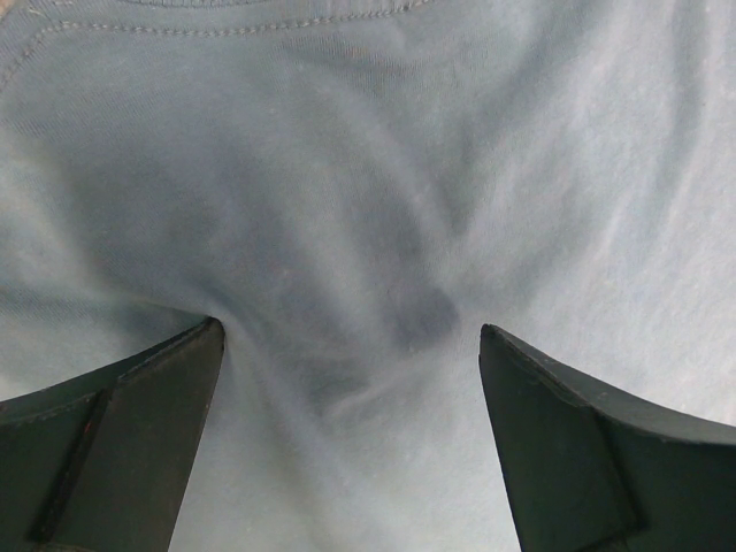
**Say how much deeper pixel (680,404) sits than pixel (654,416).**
196 mm

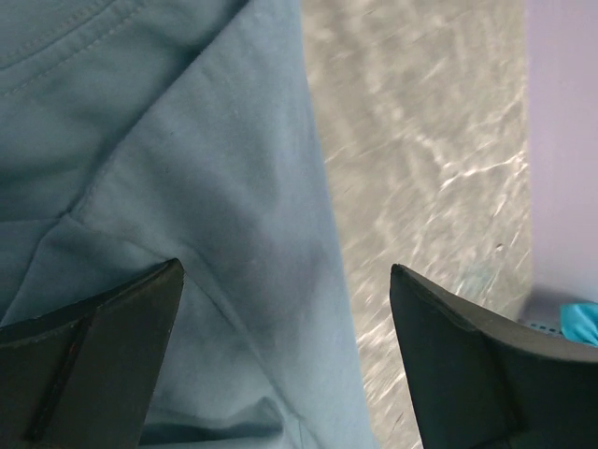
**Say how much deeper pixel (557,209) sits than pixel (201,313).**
295 mm

